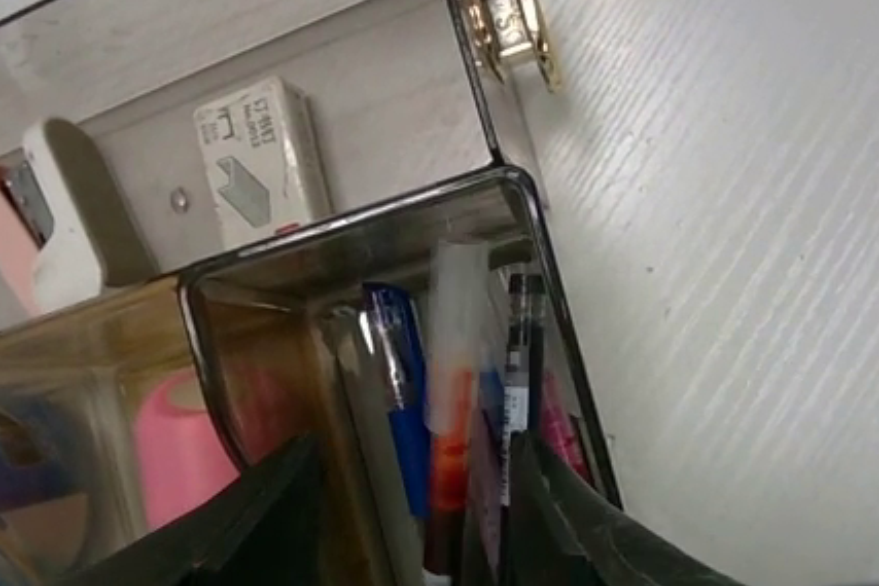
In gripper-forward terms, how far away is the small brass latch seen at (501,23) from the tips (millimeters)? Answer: The small brass latch seen at (501,23): 104 millimeters.
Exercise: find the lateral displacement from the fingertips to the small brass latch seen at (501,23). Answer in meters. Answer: About 0.020 meters right.
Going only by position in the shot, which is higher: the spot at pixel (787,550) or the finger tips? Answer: The finger tips are higher in the shot.
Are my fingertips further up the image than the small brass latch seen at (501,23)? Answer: No.
